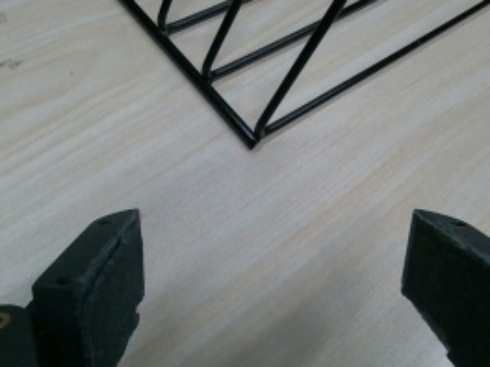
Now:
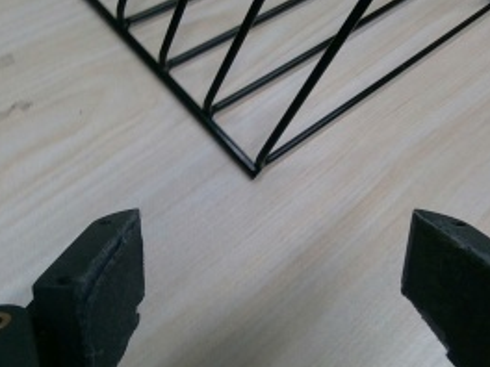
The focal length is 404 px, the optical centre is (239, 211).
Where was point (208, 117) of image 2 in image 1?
[208, 83]
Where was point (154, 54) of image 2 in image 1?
[153, 17]
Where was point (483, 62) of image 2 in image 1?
out of view
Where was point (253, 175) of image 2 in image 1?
[252, 144]
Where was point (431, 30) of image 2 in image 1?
[450, 7]
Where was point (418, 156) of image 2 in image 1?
[432, 134]
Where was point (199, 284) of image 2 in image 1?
[187, 256]
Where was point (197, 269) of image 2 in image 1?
[186, 240]
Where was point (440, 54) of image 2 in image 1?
[459, 31]
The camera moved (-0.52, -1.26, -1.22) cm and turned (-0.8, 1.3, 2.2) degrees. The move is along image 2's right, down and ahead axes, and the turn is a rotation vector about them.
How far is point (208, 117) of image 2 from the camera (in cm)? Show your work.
Match in image 1: (208, 83)
Lens distortion: small
Corrected for the turn = (208, 83) rotated by (0.8, -1.3, -2.2) degrees = (194, 78)
Shift in y = 78 − 117 = -39 px
Pixels from centre = 78 − 211 = -133 px
Depth = (focal length × move down − pixels from centre × move ahead) ÷ shift = (404 × (-1.26) − (-133) × (-1.22)) ÷ (-39) = (-509.04 − 162.26) ÷ (-39) = -671.3 ÷ (-39) = 17.2 cm
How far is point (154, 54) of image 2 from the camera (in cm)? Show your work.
Match in image 1: (153, 17)
Lens distortion: small
Corrected for the turn = (153, 17) rotated by (0.8, -1.3, -2.2) degrees = (135, 13)
Shift in y = 13 − 54 = -41 px
Pixels from centre = 13 − 211 = -198 px
Depth = (focal length × move down − pixels from centre × move ahead) ÷ shift = (404 × (-1.26) − (-198) × (-1.22)) ÷ (-41) = (-509.04 − 241.56) ÷ (-41) = -750.6 ÷ (-41) = 18.3 cm
